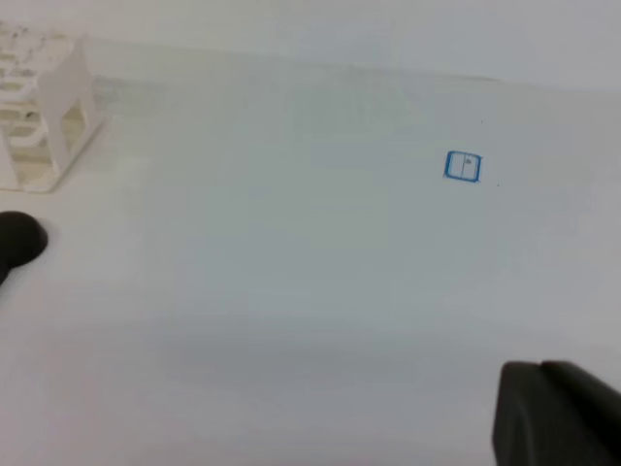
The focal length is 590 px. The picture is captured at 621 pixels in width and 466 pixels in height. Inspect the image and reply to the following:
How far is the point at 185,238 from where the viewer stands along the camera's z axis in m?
0.37

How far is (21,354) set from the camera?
0.29 m

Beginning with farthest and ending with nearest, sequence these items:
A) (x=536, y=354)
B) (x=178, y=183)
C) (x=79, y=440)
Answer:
(x=178, y=183) > (x=536, y=354) > (x=79, y=440)

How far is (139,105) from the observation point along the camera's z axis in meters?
0.48

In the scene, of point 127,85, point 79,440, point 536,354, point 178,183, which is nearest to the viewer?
point 79,440

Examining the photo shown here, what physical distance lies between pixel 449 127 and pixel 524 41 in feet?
0.46

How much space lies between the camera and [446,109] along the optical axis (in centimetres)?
52.3

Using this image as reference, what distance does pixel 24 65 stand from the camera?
1.234ft

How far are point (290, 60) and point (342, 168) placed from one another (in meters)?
0.18

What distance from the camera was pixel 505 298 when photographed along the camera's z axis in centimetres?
35.8

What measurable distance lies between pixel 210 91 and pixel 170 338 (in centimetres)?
27.2

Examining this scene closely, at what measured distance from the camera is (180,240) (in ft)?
1.20

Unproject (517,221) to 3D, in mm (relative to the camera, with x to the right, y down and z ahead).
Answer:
(152, -20, 414)

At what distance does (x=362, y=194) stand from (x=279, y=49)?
8.86 inches

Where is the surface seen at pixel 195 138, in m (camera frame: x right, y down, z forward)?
(-0.080, -0.086, 0.454)

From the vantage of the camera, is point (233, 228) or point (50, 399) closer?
point (50, 399)

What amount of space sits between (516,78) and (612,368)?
0.34 metres

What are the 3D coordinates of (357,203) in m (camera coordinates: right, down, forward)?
(0.040, -0.033, 0.411)

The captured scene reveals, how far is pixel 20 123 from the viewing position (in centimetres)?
36.2

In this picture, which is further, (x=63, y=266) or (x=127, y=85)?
(x=127, y=85)

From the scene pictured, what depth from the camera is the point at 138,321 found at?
1.038 ft

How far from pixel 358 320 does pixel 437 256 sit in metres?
0.08
